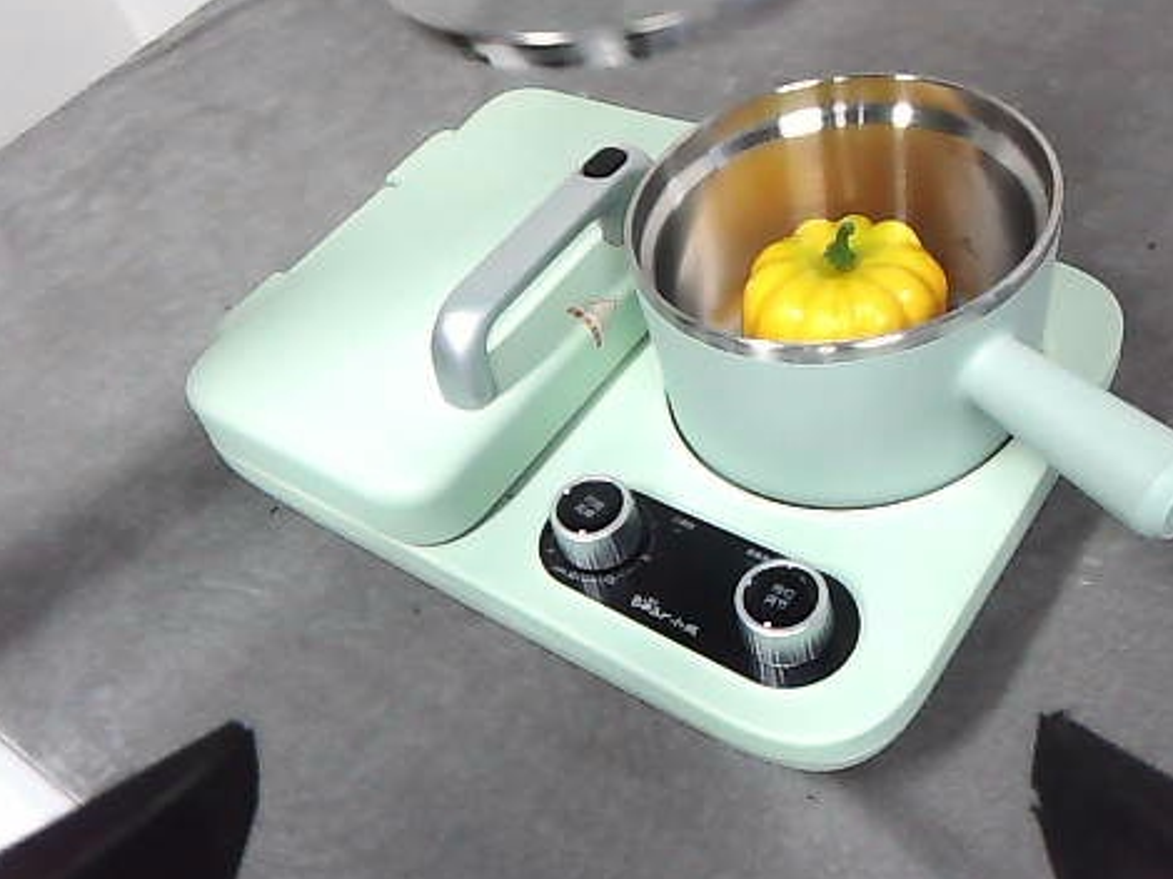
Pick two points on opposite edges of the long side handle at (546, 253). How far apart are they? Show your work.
Actual size ≈ 13.3 cm
Edge pixels: (440, 385), (631, 148)
Size in pixels = sqrt((631 - 440)^2 + (385 - 148)^2) = 304 px
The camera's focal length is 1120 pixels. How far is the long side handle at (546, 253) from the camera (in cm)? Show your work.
Distance = focal length * actual size / size in pixels = 1120 * 13.3 / 304 = 49.0 cm
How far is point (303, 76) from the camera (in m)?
0.84
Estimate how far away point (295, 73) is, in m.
0.84
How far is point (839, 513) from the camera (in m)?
0.43
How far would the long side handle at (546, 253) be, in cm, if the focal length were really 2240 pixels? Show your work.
Distance = focal length * actual size / size in pixels = 2240 * 13.3 / 304 = 98.0 cm
